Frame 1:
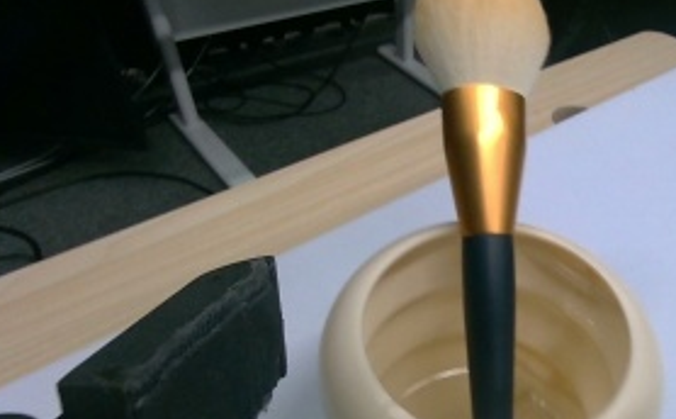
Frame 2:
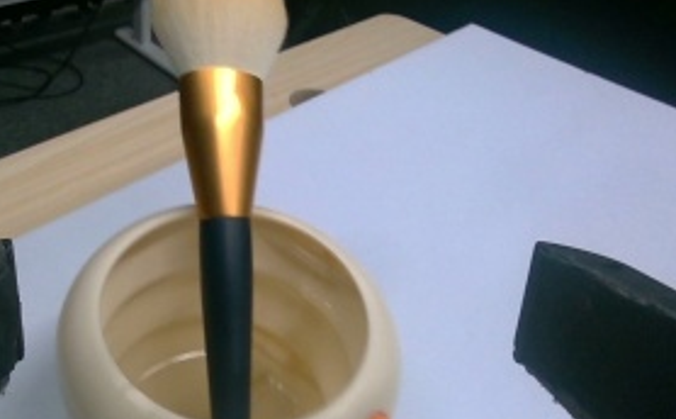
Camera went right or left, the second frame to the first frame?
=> Left.
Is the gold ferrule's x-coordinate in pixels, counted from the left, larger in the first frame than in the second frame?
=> Yes.
